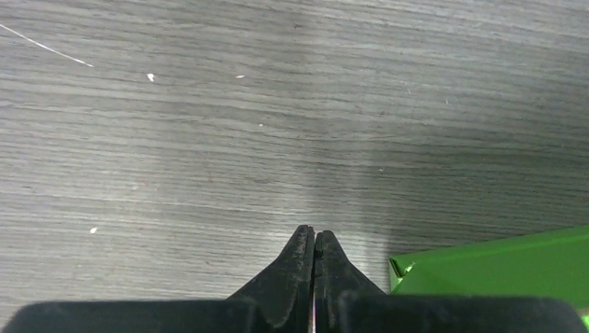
Query: Compute the norm of the vector from point (397, 121) to point (287, 95).
A: 2 inches
B: 1 inch
Result: A
Query: For the log: distance between point (451, 150) and point (113, 138)?
A: 3 inches
B: 6 inches
Result: B
Query: Tell me the distance from the viewpoint to point (449, 265).
A: 7 inches
B: 11 inches
Result: A
Query: More than 2.9 inches between the camera and point (113, 138)?
A: No
B: Yes
Result: B
